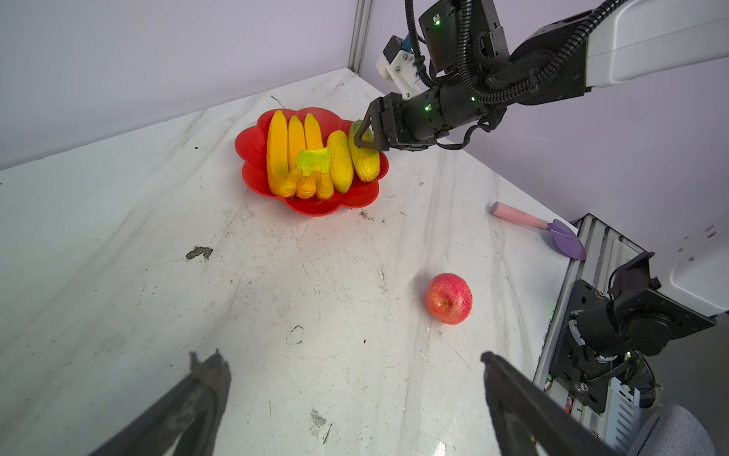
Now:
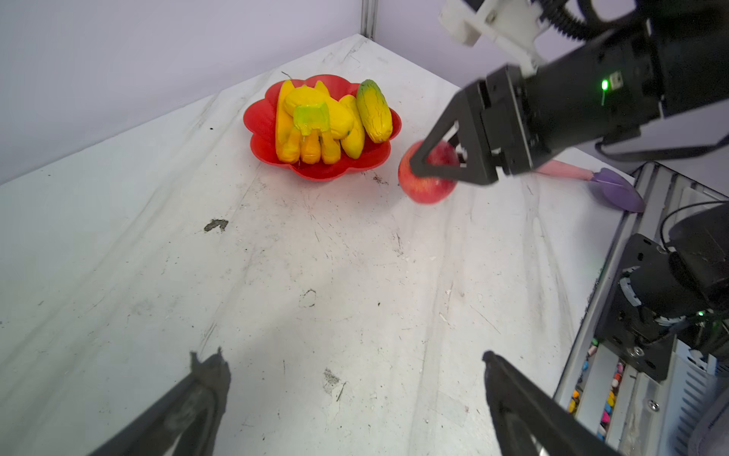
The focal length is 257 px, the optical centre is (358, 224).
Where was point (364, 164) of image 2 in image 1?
[354, 202]
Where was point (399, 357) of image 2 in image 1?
[383, 395]
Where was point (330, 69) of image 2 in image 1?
[319, 99]
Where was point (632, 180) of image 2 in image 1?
[576, 231]
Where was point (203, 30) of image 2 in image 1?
[196, 49]
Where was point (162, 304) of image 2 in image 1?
[136, 339]
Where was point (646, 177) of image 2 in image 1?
[586, 229]
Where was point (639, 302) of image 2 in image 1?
[583, 342]
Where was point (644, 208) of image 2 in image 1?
[585, 257]
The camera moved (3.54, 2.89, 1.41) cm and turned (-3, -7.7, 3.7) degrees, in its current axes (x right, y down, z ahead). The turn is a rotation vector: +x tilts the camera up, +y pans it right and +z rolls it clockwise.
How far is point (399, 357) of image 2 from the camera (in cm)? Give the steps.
Match in image 1: (383, 395)
Lens distortion: small, but non-square pixels can throw off triangulation
Depth by eye ≈ 28.7 cm
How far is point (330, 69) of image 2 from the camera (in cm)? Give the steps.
Match in image 1: (319, 99)
Lens distortion: small, but non-square pixels can throw off triangulation
Depth by eye ≈ 60.3 cm
